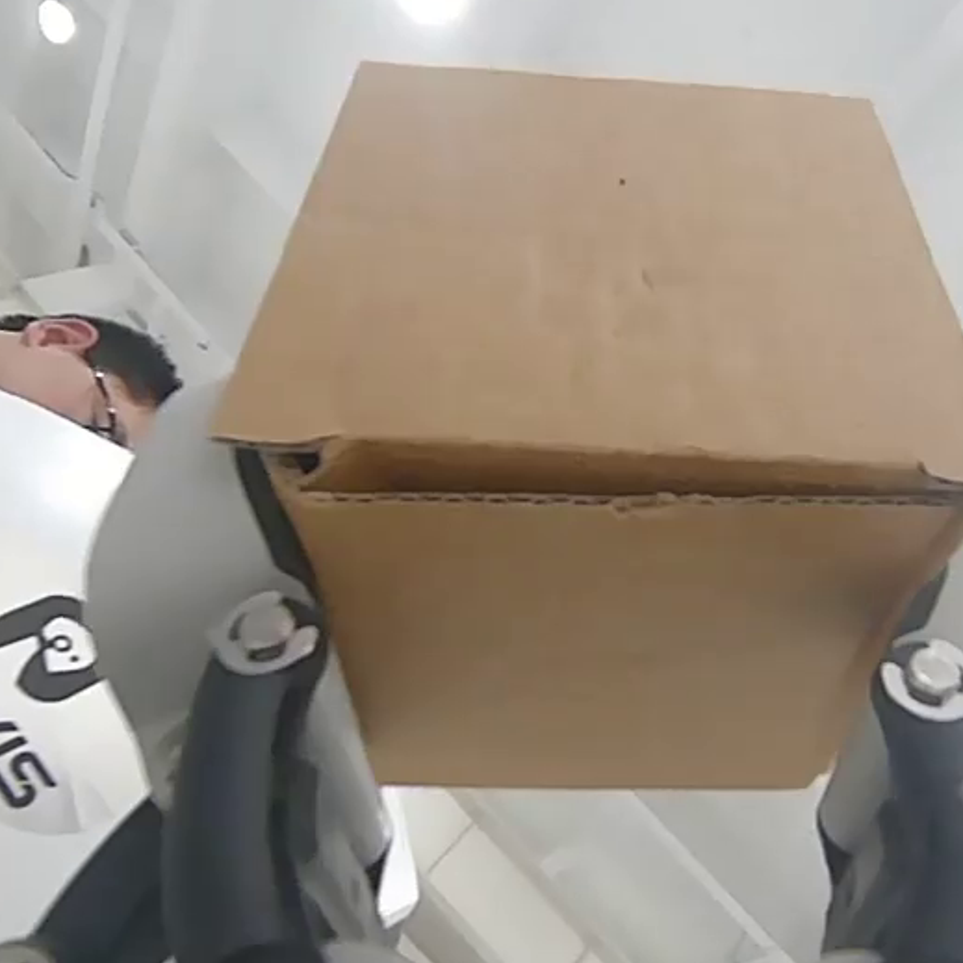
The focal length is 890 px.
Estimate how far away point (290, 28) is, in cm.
774.4
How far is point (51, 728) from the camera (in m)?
0.23
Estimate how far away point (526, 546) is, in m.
0.10
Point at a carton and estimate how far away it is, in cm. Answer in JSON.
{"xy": [615, 401], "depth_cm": 9.4}
